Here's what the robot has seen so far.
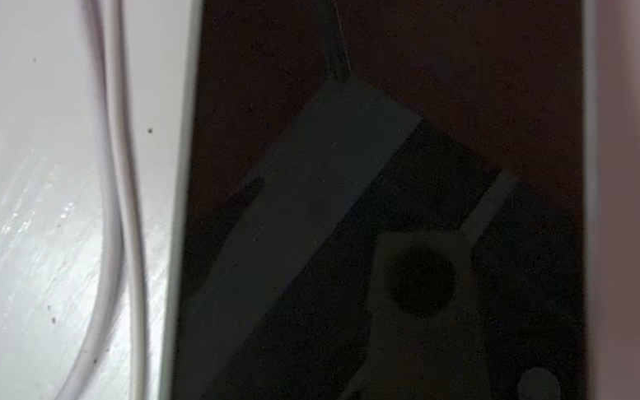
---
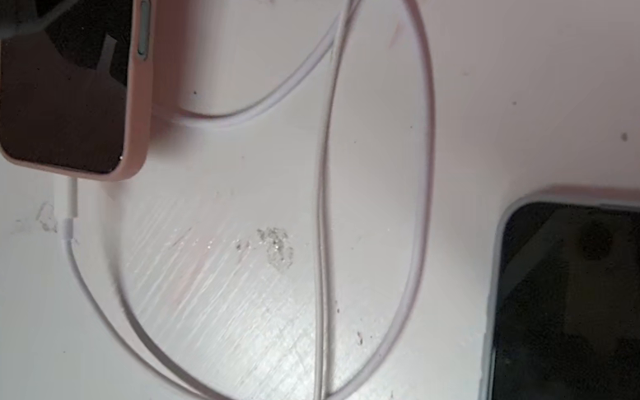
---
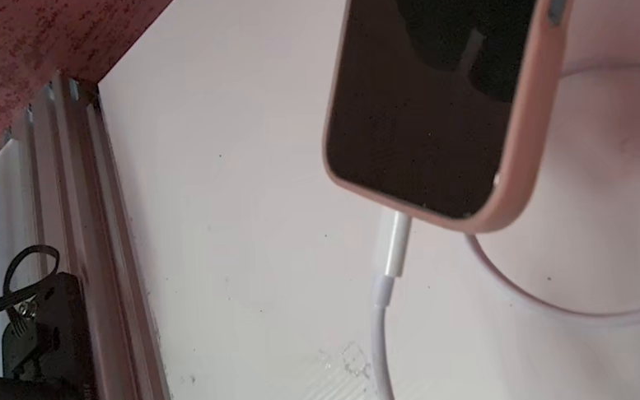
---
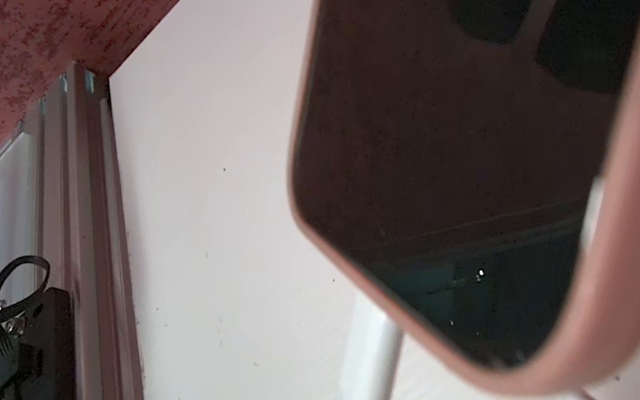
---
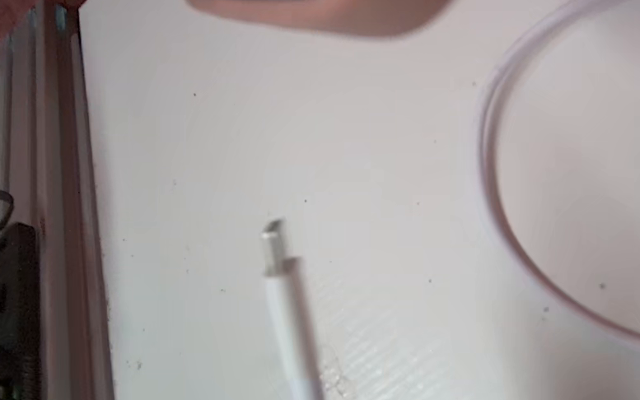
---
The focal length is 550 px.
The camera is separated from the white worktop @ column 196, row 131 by 10.6 inches.
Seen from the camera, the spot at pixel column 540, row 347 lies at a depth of 5.4 inches.
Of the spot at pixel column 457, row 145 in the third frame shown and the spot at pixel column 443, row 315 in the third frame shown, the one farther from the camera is the spot at pixel column 443, row 315 in the third frame shown.
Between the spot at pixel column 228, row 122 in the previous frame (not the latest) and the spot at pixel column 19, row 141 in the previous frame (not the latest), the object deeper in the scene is the spot at pixel column 19, row 141 in the previous frame (not the latest).
